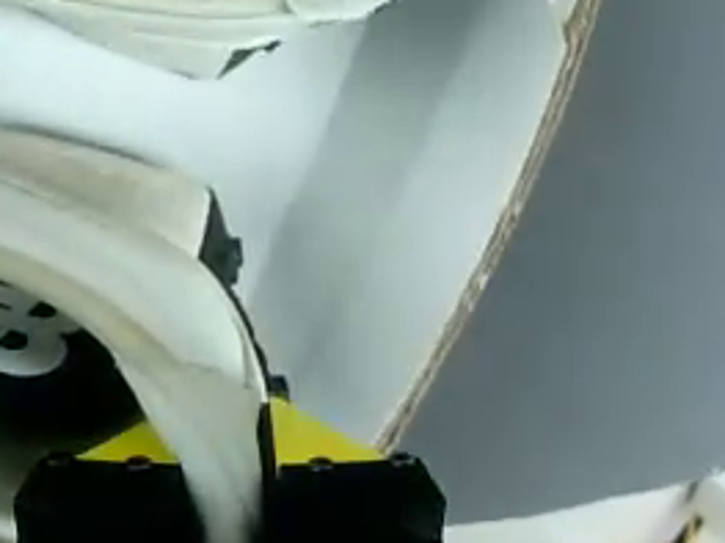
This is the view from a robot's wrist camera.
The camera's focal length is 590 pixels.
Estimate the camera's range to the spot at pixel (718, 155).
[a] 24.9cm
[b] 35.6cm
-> [b]
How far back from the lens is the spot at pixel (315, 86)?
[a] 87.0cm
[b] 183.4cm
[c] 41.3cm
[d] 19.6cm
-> [d]
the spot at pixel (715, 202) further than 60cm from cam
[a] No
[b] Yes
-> [a]
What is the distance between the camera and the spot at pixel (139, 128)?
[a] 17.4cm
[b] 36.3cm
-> [a]
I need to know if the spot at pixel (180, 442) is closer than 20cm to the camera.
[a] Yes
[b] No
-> [a]
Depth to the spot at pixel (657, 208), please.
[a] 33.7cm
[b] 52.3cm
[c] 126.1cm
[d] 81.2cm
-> [a]
